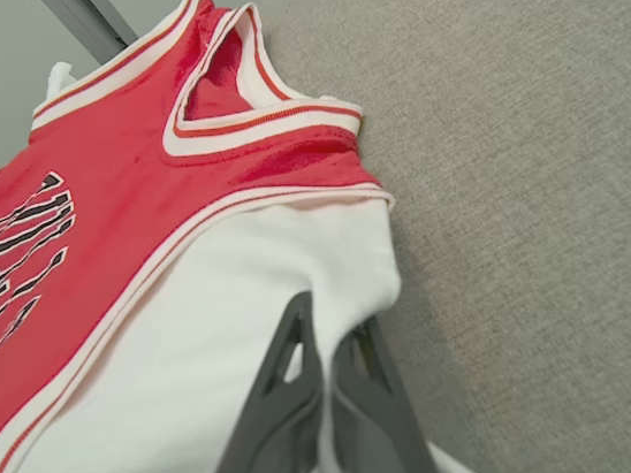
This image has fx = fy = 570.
How long would a straight line from the spot at [428, 63] to the spot at [480, 320] be?
A. 128 mm B. 76 mm
A.
how far behind the spot at [55, 433], depth-wise, is the spot at [540, 105]?
A. 29 mm B. 54 mm
B.
If I'm looking through this camera, how far away is the spot at [428, 63]?
A. 243 mm B. 443 mm
A.
